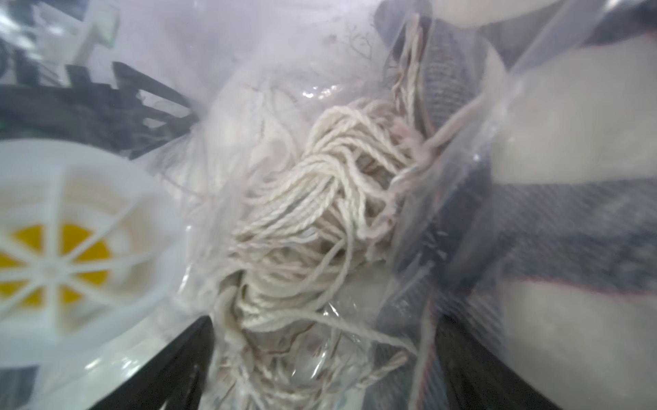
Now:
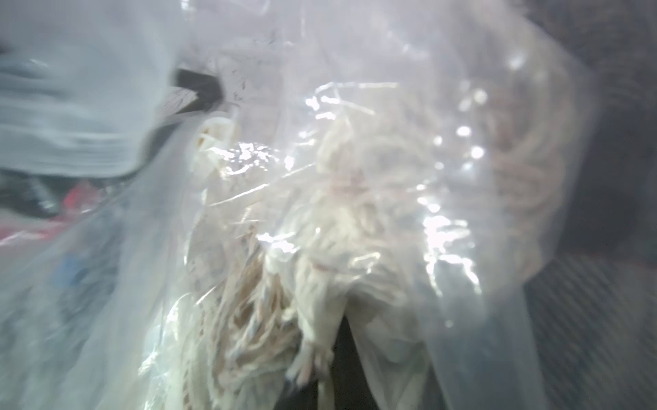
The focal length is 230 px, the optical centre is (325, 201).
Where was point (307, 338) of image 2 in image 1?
moved
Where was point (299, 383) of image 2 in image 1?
moved
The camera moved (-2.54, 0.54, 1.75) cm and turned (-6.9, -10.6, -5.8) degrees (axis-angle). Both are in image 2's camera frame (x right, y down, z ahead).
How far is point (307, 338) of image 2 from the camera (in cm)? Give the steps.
In image 1: it moved, so can't triangulate
Estimated depth ≈ 8.2 cm
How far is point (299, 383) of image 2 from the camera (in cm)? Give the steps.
In image 1: it moved, so can't triangulate
Estimated depth ≈ 6.2 cm
